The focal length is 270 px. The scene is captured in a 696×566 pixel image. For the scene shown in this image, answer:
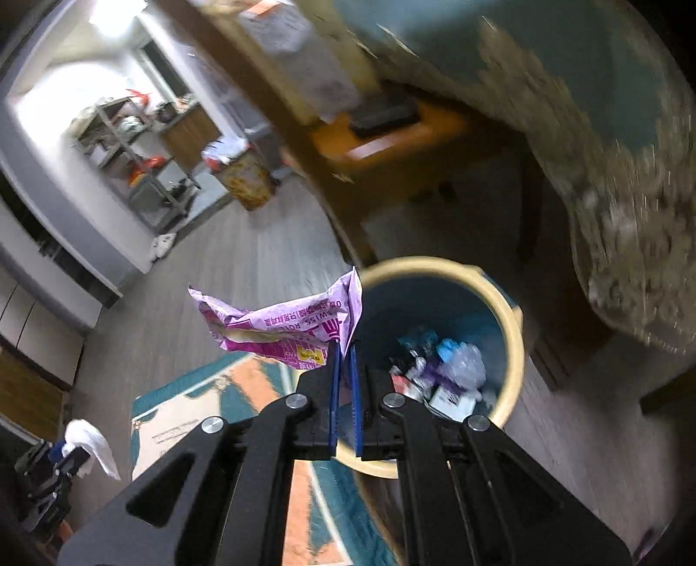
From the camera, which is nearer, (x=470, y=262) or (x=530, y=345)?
(x=530, y=345)

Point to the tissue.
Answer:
(88, 440)

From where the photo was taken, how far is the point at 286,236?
3.308ft

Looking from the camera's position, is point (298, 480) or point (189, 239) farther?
point (189, 239)

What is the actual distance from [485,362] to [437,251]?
399 millimetres

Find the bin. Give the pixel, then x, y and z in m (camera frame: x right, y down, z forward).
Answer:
(513,343), at (0.172, 0.059, 0.229)

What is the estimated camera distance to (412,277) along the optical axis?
350mm

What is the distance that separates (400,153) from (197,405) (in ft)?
1.64

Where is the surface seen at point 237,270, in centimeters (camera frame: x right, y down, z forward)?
(-43.1, -5.9, 101.3)

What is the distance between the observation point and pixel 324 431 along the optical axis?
0.07 meters

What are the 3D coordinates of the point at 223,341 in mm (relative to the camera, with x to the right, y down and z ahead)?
(-77, 36, 155)

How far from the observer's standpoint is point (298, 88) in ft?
1.08

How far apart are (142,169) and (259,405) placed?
204.8 centimetres

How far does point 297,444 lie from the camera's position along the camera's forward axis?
66 mm

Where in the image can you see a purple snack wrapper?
(283, 327)

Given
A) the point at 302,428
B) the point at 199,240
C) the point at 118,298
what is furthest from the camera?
the point at 118,298

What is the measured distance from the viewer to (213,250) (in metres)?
1.23

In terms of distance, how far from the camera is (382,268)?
358 millimetres

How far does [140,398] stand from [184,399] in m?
0.20

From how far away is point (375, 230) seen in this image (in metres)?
0.82
